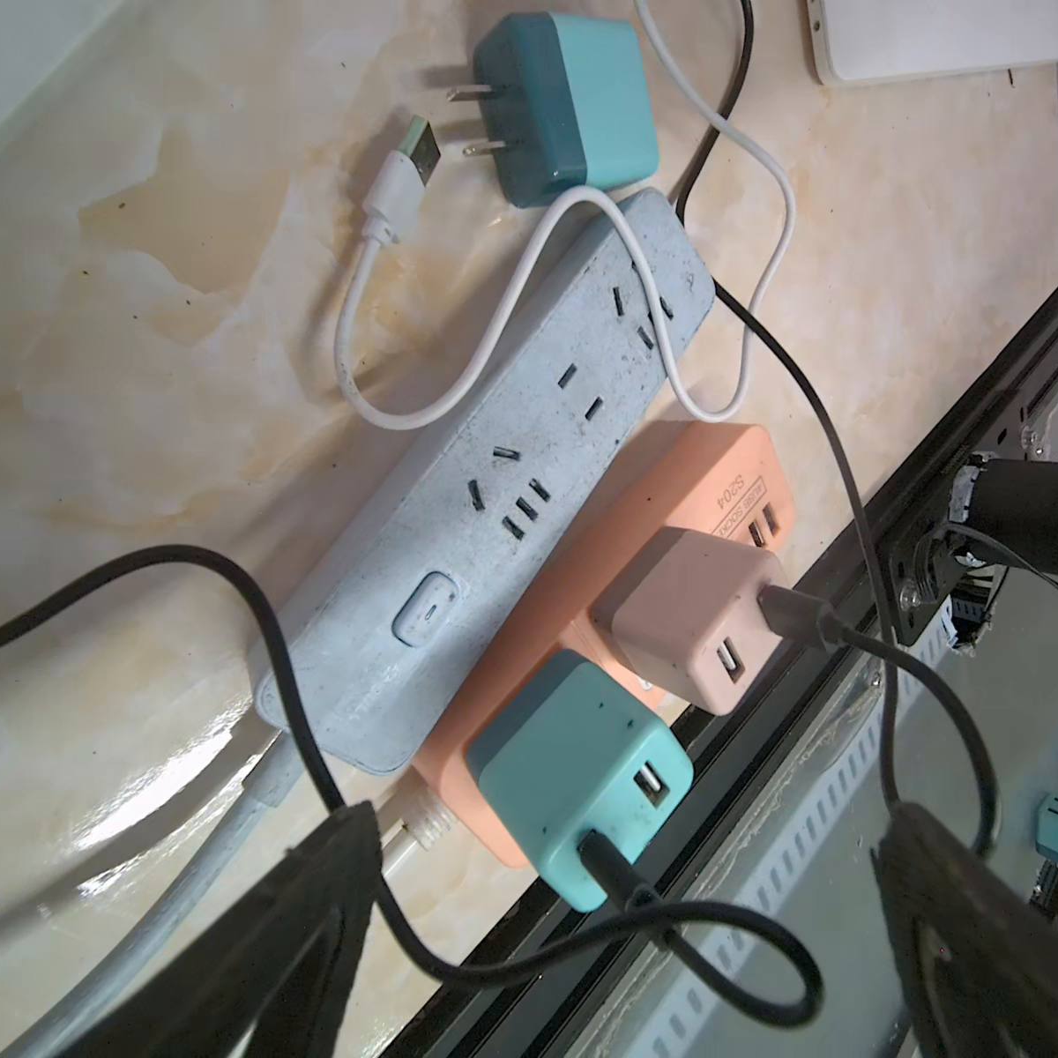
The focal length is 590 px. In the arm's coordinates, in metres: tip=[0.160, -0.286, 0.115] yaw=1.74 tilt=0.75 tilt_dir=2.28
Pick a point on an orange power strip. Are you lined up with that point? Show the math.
Orange power strip: pixel (717, 487)
Spot straight below the gripper: (435, 692)
Offset right in the image ≈ 0.103 m
Offset up in the image ≈ 0.046 m
Image right, in the arm's axes = (cos(yaw), sin(yaw)) = (cos(1.74), sin(1.74)) = (-0.168, 0.986)
Image up, in the arm's axes = (-sin(yaw), cos(yaw)) = (-0.986, -0.168)
Move = offset right * image right + offset up * image up = 0.103 * (-0.168, 0.986) + 0.046 * (-0.986, -0.168) = (-0.063, 0.094) m
Goal = tip + move = (0.160, -0.286) + (-0.063, 0.094) = (0.097, -0.192) m
Length of the move = sqrt((-0.063)^2 + 0.094^2) = 0.113 m
Lined up (within 0.02 m)? 0.113 >= 0.02, so no
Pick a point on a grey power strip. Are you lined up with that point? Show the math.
Grey power strip: pixel (399, 607)
Spot straight below the gripper: (435, 692)
Offset right in the image ≈ -0.008 m
Offset up in the image ≈ 0.023 m
Image right, in the arm's axes = (cos(yaw), sin(yaw)) = (cos(1.74), sin(1.74)) = (-0.168, 0.986)
Image up, in the arm's axes = (-sin(yaw), cos(yaw)) = (-0.986, -0.168)
Move = offset right * image right + offset up * image up = -0.008 * (-0.168, 0.986) + 0.023 * (-0.986, -0.168) = (-0.021, -0.012) m
Goal = tip + move = (0.160, -0.286) + (-0.021, -0.012) = (0.139, -0.298) m
Length of the move = sqrt((-0.021)^2 + (-0.012)^2) = 0.024 m
Lined up (within 0.02 m)? 0.024 >= 0.02, so no
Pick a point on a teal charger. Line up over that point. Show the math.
Teal charger: pixel (576, 762)
Spot straight below the gripper: (435, 692)
Offset right in the image ≈ 0.019 m
Offset up in the image ≈ -0.008 m
Image right, in the arm's axes = (cos(yaw), sin(yaw)) = (cos(1.74), sin(1.74)) = (-0.168, 0.986)
Image up, in the arm's axes = (-sin(yaw), cos(yaw)) = (-0.986, -0.168)
Move = offset right * image right + offset up * image up = 0.019 * (-0.168, 0.986) + (-0.008) * (-0.986, -0.168) = (0.005, 0.020) m
Goal = tip + move = (0.160, -0.286) + (0.005, 0.020) = (0.165, -0.266) m
Length of the move = sqrt(0.005^2 + 0.020^2) = 0.021 m
Lined up already (within 0.02 m)? 0.021 >= 0.02, so no
